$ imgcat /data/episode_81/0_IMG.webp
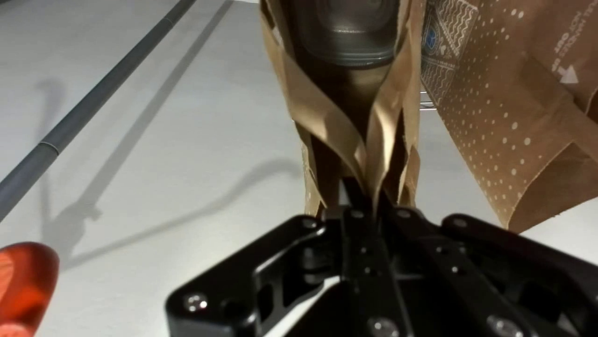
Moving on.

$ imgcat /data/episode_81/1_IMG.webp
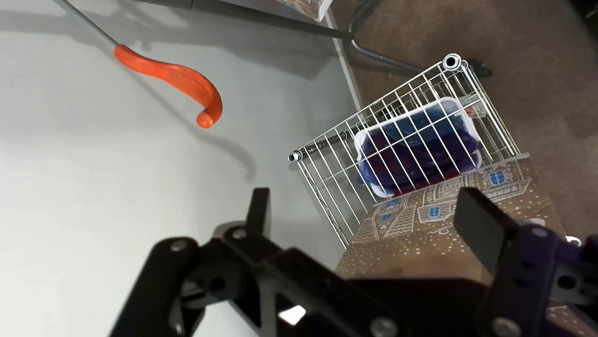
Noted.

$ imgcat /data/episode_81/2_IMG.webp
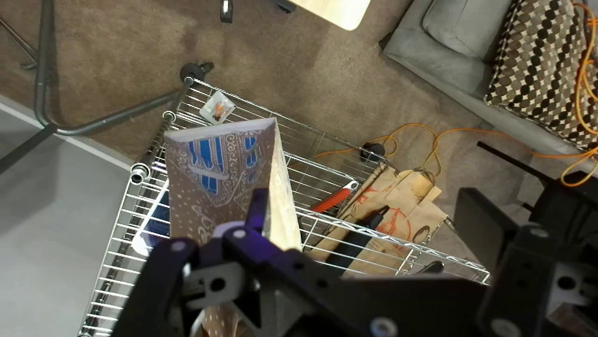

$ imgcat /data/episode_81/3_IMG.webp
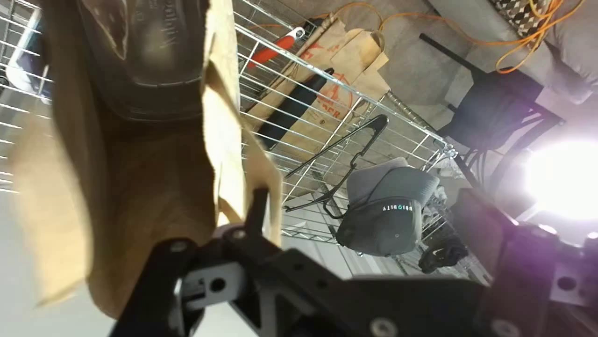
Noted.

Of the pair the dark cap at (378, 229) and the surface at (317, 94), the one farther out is the surface at (317, 94).
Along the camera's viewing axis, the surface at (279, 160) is 105.7 cm out.
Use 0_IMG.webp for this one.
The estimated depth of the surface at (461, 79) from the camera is 34.1 cm.
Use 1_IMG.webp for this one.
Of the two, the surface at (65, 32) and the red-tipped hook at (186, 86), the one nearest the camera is the red-tipped hook at (186, 86).
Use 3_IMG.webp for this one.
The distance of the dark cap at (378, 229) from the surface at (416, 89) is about 143.4 cm.
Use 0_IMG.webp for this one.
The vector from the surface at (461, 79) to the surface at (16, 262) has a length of 36.6 cm.
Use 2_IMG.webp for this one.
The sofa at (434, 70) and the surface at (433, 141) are 59.4 cm apart.
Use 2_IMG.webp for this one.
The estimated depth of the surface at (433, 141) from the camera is 177.4 cm.
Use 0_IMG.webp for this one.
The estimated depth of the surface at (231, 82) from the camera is 90.1 cm.
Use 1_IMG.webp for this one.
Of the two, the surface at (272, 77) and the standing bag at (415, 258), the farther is the surface at (272, 77).
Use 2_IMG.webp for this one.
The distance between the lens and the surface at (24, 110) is 135.2 cm.
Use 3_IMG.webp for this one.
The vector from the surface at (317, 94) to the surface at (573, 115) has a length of 119.7 cm.
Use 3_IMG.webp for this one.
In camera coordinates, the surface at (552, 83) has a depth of 131.8 cm.
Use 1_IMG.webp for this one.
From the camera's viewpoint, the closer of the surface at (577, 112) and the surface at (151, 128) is the surface at (151, 128).
